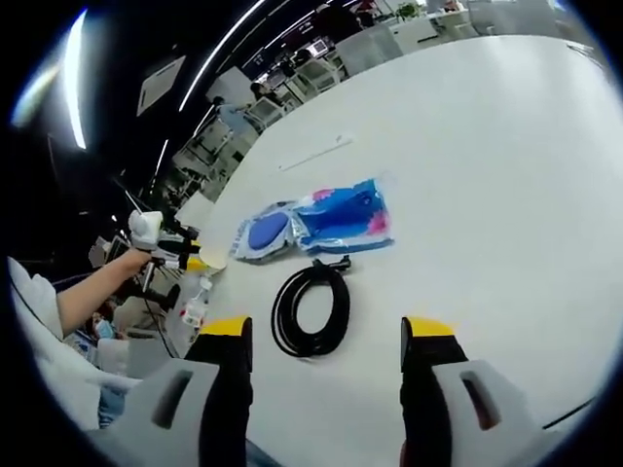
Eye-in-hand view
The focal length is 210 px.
Find the depth of the strip at <317, 154>.
Answer: Its depth is about 45.1cm.
The spot at <397, 386> — depth?
Answer: Close to 12.8cm.
Need depth of the small bottle at <195, 309> from the camera.
Answer: Estimated at 36.4cm.
Does the camera see the bag at <321, 219> at a greater distance than the spot at <292, 135>?
Answer: No.
